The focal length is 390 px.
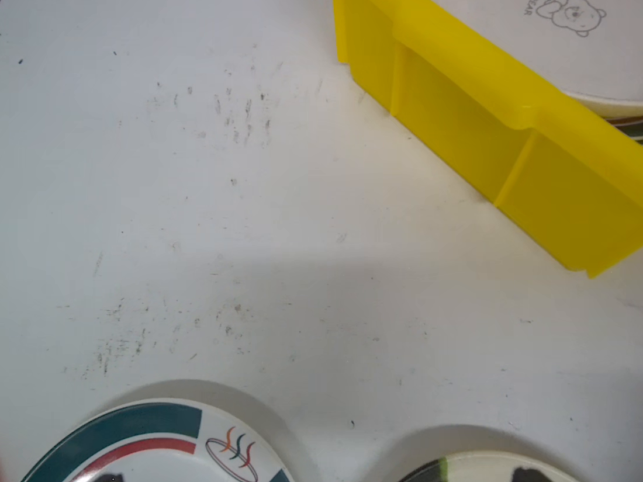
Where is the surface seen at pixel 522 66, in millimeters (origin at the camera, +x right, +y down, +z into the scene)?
(92, -74, 186)

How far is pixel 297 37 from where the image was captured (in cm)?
35.6

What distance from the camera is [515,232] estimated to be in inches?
10.17

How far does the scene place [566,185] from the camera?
0.200m

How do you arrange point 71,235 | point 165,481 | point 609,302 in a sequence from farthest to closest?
point 71,235 → point 609,302 → point 165,481

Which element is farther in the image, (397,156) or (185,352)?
(397,156)

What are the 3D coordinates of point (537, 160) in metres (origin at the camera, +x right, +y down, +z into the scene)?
(0.110, -0.038, 0.205)

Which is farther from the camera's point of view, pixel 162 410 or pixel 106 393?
pixel 106 393

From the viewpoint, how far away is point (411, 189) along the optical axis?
0.918 feet

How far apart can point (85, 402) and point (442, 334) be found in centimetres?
22.2

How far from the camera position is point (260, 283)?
0.259m

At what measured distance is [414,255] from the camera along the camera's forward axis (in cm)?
25.8

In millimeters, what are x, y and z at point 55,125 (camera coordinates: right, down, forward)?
(-223, -89, 337)

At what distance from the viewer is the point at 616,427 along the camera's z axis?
0.673 feet

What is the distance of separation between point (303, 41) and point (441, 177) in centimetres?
17.2

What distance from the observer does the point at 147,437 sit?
0.699 ft

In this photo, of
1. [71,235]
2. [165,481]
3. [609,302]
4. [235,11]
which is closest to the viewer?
[165,481]

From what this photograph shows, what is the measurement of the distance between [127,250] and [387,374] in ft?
0.641

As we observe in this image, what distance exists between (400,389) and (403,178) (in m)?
0.137

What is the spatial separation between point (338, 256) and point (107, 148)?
208 millimetres

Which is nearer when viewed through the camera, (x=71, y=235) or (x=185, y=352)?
(x=185, y=352)

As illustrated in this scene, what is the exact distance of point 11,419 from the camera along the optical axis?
23.5 centimetres

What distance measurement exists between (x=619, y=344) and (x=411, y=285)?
4.75 inches
